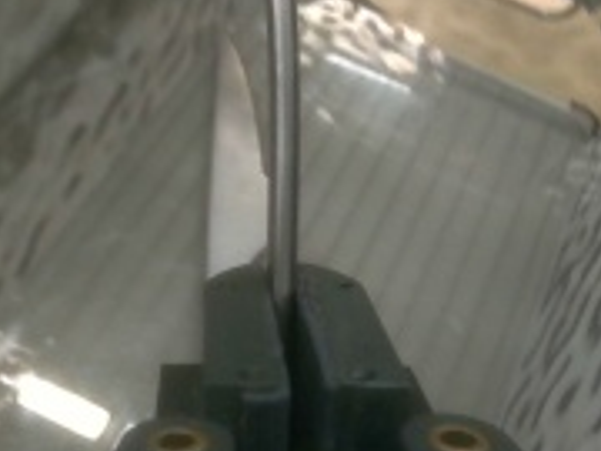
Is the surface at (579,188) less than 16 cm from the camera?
no
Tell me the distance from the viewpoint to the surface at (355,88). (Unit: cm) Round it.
29 cm
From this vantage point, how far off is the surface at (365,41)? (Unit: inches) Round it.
12 in
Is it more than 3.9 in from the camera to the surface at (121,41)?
yes
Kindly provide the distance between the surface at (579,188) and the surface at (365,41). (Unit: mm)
98 mm
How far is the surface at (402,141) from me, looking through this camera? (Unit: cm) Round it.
28 cm
